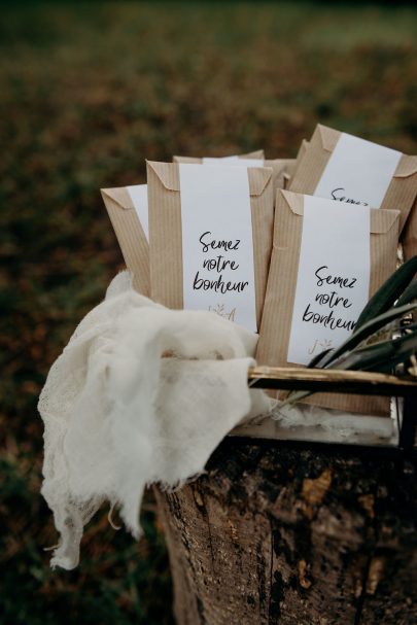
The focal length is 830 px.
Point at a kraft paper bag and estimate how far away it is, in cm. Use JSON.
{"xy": [320, 285], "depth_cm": 47.3}
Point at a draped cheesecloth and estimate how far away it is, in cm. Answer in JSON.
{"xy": [147, 408], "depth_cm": 41.1}
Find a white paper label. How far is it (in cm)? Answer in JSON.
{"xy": [328, 276], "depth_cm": 47.4}
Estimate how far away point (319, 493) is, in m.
0.435
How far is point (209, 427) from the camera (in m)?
0.423
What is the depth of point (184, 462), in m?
0.421
